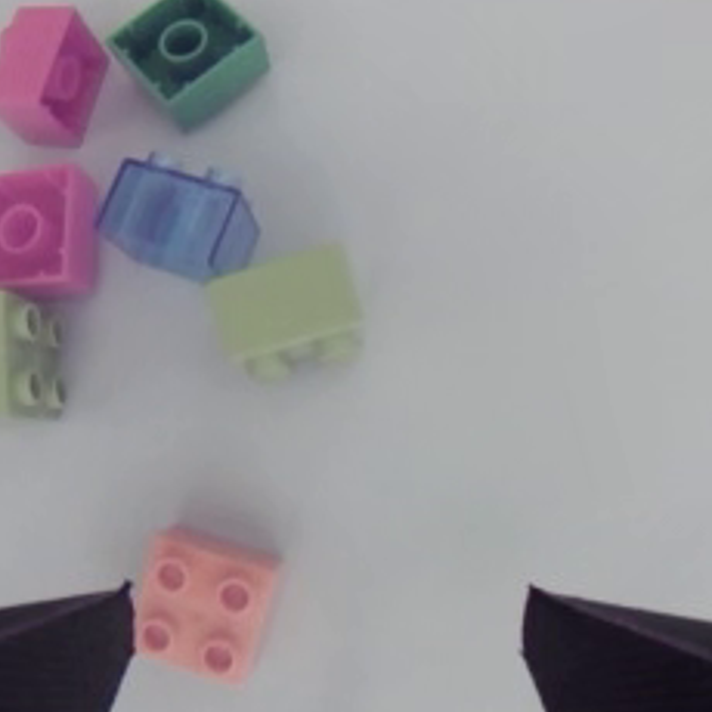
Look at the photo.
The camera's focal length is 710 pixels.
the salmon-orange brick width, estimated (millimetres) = 32
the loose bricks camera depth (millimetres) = 154
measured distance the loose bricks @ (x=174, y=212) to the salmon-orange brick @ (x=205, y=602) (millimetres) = 92
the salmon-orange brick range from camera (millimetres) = 163
